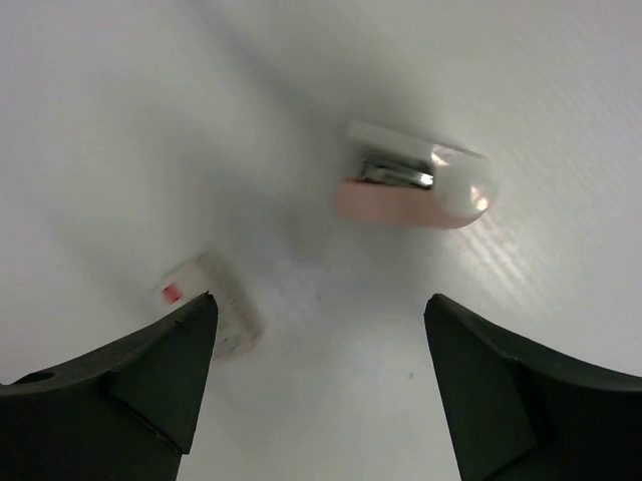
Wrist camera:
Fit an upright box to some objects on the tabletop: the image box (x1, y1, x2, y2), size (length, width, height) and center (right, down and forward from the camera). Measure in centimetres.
1. pink pencil sharpener: [337, 120, 497, 228]; [6.3, 4.0, 2.5]; [4.0, -2.7, 17.2] cm

